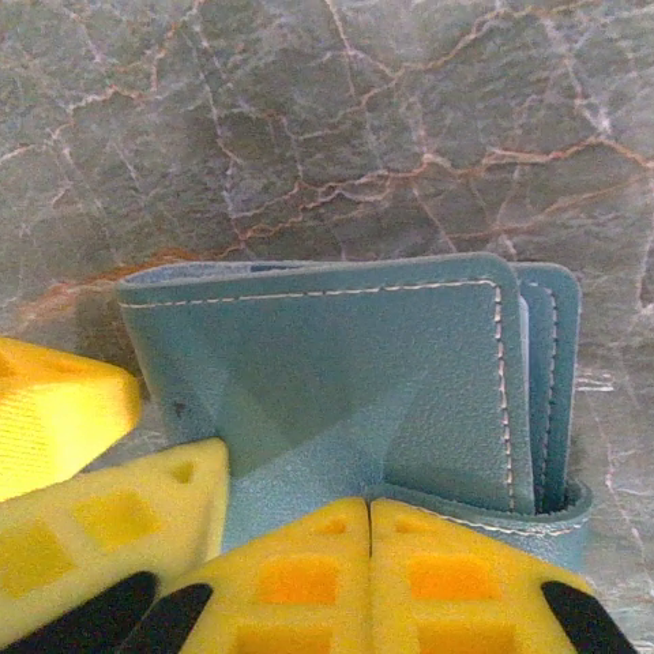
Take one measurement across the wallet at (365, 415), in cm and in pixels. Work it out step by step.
True size ≈ 7.3 cm
Opposite edges: (165, 422), (569, 409)
Size in the image = √((569 − 165)² + (422 − 409)²) = 404 px
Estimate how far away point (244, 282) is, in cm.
8.4
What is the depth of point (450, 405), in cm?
8.3
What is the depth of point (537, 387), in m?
0.085
